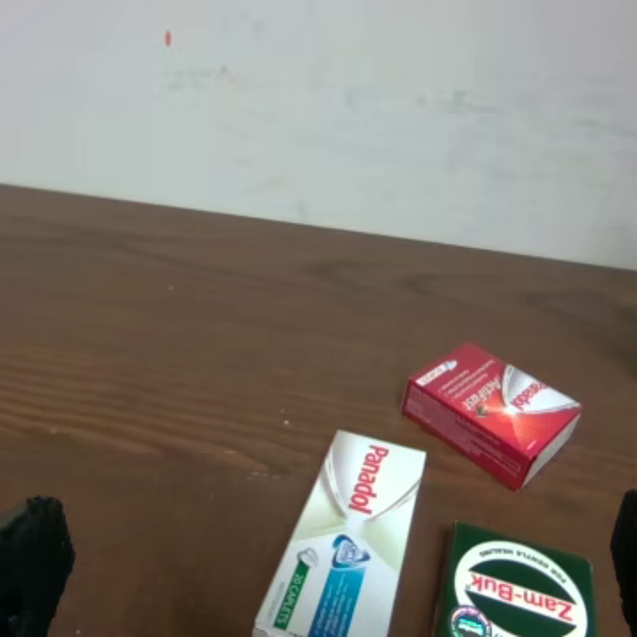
- Ignoring horizontal offset, is the white Panadol box seen at (330, 600) down or up from the red Panadol box seen at (475, 399) in the frame?
- down
- Does the red Panadol box seen at (475, 399) stay within the width that fits between gripper fingers opened to 4.1 cm?
- nope
- Does the white Panadol box seen at (330, 600) have to move farther from or closer to the camera to get to the red Panadol box seen at (475, 399)?
- farther
- From the camera's view, does the red Panadol box seen at (475, 399) sit to the right or to the left of the white Panadol box seen at (330, 600)?
- right
- To get to the small dark green cardboard box seen at (519, 593) in this view, which way must the white Panadol box seen at (330, 600) slide, left or right?
- right
- Picture-wise, is the red Panadol box seen at (475, 399) up or down from the small dark green cardboard box seen at (519, 593)?
- up
